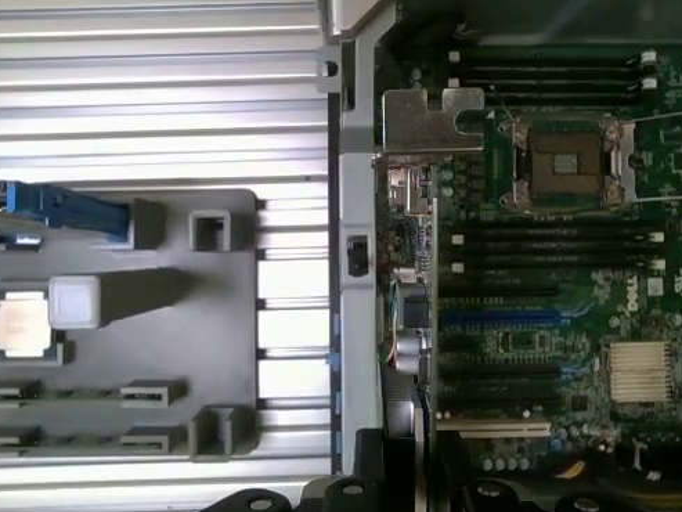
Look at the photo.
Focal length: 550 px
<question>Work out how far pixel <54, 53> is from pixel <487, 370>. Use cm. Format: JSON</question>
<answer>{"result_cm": 42.8}</answer>
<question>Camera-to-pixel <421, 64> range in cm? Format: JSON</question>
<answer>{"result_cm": 40.9}</answer>
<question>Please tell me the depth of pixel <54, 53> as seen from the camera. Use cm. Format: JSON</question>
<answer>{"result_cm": 44.6}</answer>
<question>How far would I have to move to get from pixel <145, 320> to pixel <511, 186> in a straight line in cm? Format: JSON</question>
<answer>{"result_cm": 30.2}</answer>
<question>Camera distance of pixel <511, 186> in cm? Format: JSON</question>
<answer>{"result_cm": 40.6}</answer>
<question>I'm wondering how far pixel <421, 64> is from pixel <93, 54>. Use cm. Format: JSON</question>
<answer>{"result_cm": 26.6}</answer>
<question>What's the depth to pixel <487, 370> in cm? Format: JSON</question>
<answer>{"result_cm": 40.9}</answer>
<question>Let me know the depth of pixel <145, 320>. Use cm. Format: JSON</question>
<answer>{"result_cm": 43.7}</answer>
